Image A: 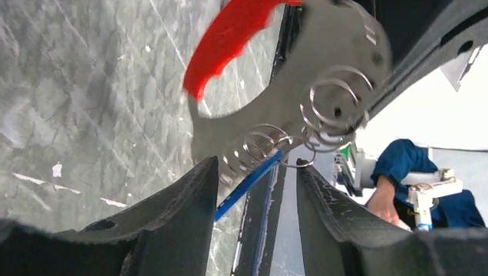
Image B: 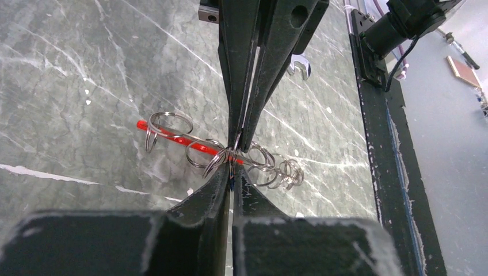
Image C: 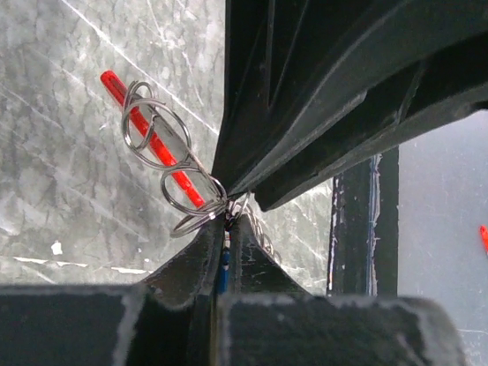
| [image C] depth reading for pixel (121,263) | 26 cm |
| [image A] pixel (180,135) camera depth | 30 cm |
